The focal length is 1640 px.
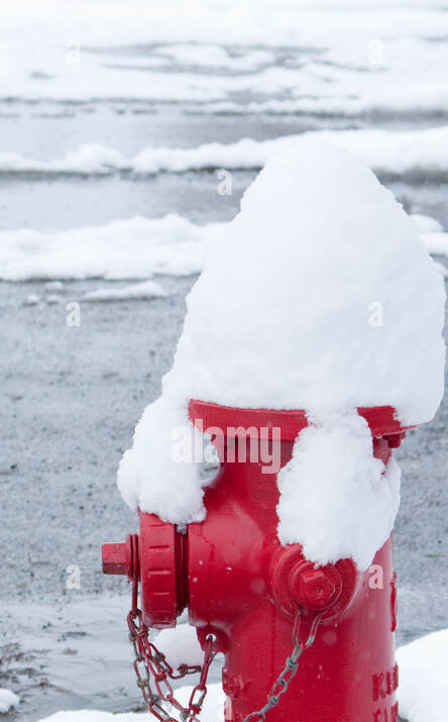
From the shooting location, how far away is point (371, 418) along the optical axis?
2595 mm

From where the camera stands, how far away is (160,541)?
2.56 m

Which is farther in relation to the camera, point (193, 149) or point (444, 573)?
point (193, 149)

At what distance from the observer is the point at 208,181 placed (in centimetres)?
953

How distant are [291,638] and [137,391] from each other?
12.0ft

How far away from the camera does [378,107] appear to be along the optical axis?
461 inches

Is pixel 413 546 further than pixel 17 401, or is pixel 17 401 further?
pixel 17 401

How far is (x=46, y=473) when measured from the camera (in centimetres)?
544

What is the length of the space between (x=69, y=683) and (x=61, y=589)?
0.58 meters

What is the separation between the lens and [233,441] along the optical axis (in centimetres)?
263

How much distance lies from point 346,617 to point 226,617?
0.64 feet

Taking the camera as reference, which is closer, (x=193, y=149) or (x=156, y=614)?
(x=156, y=614)

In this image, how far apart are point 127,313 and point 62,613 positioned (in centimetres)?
285

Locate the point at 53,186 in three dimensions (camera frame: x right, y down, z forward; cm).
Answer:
(-97, -99, 943)

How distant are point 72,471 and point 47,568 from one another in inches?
30.1

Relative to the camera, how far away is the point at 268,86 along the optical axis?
12655 millimetres

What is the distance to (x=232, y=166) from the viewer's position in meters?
9.80

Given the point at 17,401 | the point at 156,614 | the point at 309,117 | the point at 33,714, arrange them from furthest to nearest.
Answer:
the point at 309,117 > the point at 17,401 > the point at 33,714 > the point at 156,614

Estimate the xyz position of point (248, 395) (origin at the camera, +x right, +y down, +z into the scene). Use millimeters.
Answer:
(39, 54, 2565)

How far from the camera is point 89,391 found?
20.5 feet

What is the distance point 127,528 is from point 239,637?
8.02 feet

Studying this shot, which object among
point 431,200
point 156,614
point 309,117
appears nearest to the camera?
point 156,614

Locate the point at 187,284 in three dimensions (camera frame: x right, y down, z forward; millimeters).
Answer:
(-169, -351, 7577)
